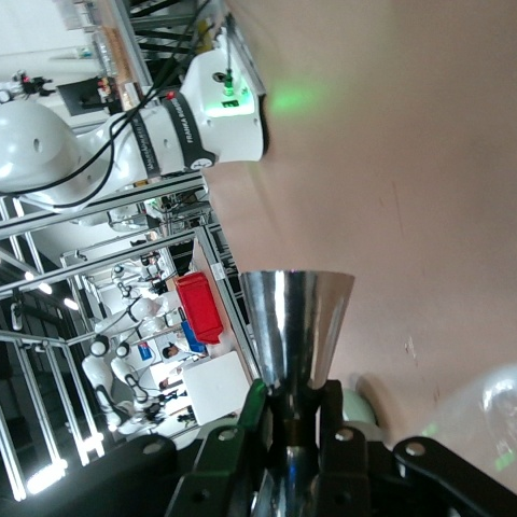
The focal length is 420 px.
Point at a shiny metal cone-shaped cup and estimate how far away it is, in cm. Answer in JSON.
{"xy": [295, 307], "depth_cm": 14.1}
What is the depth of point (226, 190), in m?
1.152
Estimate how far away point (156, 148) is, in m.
0.665
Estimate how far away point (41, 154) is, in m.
0.542
